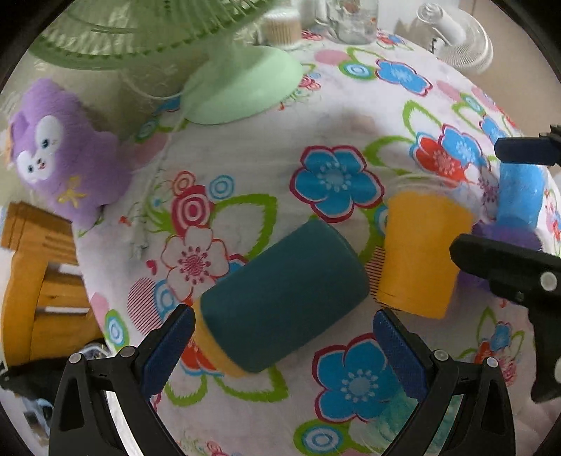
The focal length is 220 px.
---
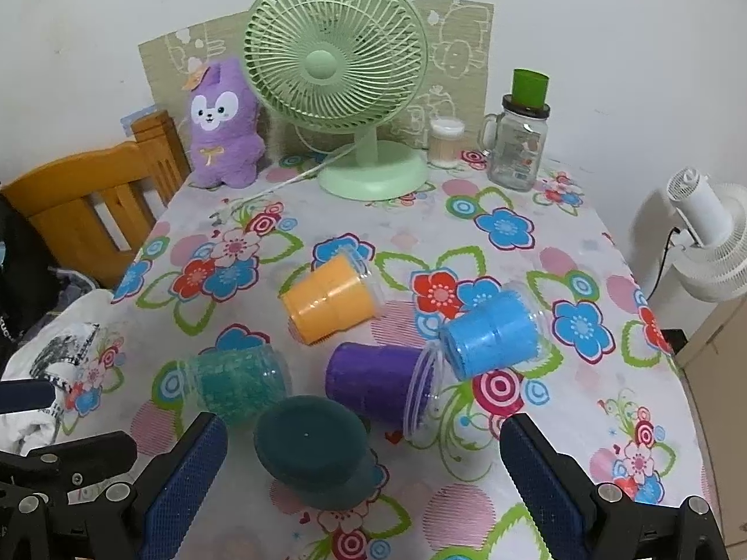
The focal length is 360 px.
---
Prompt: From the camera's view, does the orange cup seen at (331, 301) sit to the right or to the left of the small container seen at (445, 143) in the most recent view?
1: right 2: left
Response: 2: left

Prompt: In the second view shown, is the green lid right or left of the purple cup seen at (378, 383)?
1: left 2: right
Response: 2: right

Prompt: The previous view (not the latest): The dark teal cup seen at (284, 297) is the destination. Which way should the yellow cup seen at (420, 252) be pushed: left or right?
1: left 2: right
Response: 1: left

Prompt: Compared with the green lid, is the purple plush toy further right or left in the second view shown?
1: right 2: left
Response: 2: left

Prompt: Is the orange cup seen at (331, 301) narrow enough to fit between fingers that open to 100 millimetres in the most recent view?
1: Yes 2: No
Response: 1: Yes

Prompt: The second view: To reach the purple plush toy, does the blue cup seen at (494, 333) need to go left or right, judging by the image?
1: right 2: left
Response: 2: left

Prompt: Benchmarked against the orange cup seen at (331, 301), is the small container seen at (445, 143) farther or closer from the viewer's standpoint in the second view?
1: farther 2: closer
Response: 1: farther

